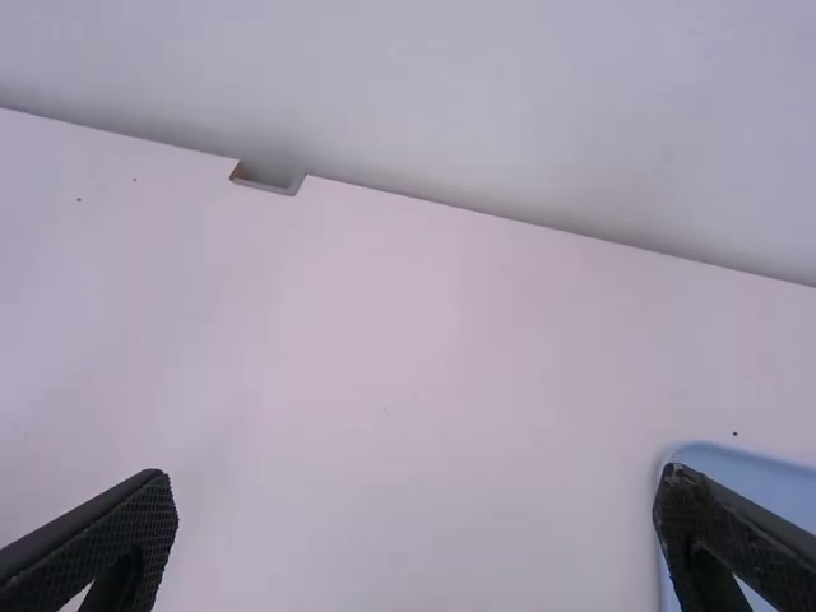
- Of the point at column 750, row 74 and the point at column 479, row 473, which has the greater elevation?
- the point at column 750, row 74
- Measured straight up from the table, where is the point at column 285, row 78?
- 0.078 m
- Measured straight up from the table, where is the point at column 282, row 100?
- 0.056 m
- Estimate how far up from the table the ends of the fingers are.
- 0.226 m
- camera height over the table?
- 0.324 m
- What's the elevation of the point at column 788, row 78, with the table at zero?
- 0.157 m
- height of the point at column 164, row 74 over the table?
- 0.057 m
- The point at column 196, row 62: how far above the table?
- 0.075 m
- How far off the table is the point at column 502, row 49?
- 0.137 m
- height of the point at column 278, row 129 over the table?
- 0.025 m
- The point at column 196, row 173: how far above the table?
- 0.000 m
